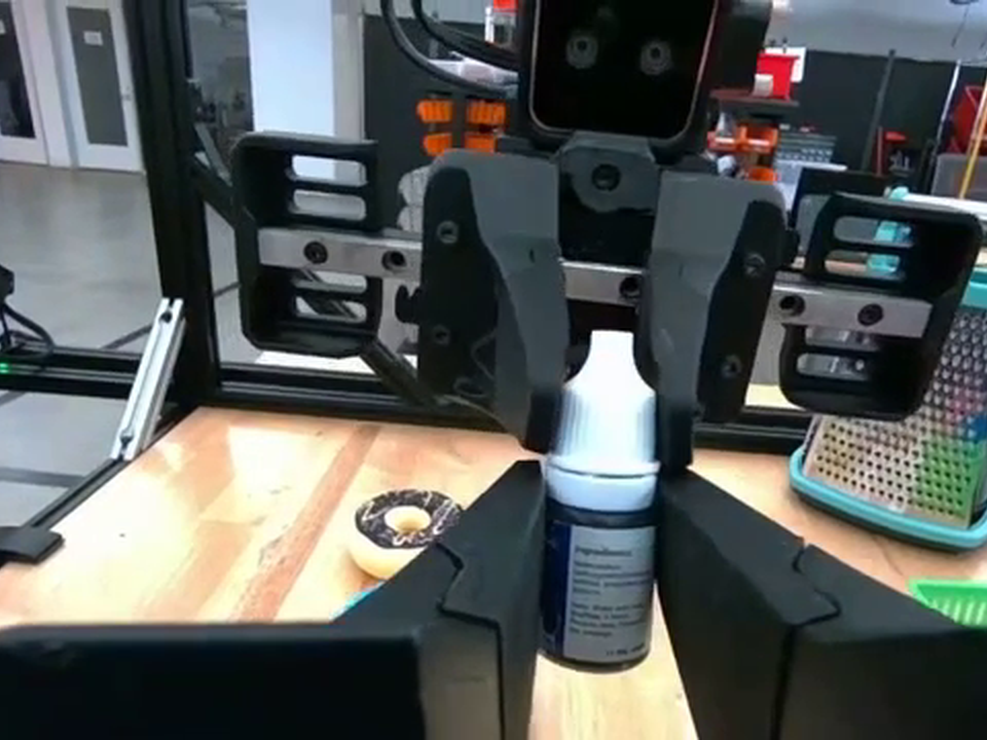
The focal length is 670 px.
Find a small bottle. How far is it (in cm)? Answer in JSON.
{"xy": [601, 465], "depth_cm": 9.7}
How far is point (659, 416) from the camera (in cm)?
10.4
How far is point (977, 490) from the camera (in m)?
0.495
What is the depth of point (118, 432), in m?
0.562
